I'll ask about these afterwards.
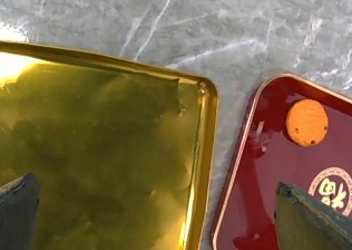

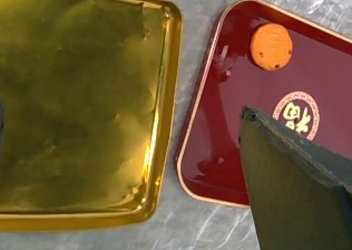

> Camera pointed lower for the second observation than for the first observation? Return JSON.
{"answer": "yes"}
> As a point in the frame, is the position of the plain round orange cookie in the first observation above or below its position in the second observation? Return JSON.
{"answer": "below"}
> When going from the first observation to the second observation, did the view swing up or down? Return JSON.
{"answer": "down"}
